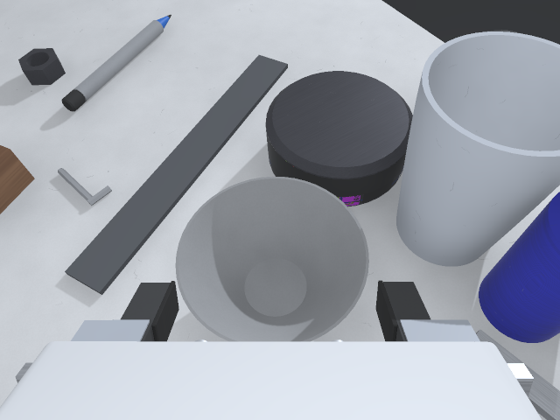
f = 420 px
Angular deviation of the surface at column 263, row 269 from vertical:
90 deg
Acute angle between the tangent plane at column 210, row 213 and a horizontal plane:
60 deg
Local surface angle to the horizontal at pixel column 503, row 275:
90 deg
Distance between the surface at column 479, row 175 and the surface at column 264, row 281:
0.116 m
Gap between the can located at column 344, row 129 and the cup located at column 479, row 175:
0.006 m
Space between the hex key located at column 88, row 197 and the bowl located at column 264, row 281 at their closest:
0.086 m
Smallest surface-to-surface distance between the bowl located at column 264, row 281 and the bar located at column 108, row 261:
0.049 m
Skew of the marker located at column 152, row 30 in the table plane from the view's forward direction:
31 deg
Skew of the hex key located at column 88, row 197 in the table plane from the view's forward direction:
44 deg
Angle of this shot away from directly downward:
34 deg
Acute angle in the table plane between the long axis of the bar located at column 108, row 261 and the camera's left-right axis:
61 deg
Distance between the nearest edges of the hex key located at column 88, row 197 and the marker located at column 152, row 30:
0.052 m
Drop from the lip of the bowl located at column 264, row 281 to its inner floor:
0.037 m
